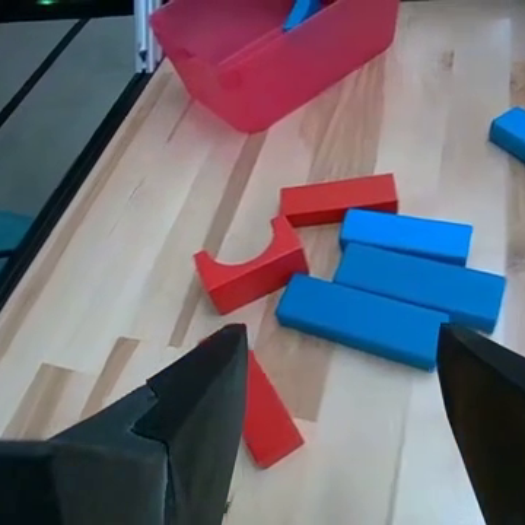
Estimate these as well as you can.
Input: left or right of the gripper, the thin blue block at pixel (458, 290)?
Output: Right.
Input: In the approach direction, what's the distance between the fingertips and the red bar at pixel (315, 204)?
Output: Approx. 203 millimetres.
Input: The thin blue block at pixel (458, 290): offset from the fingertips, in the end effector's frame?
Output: Right by 75 millimetres / down by 45 millimetres / forward by 136 millimetres.
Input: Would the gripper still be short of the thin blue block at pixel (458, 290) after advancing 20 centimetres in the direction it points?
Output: No.
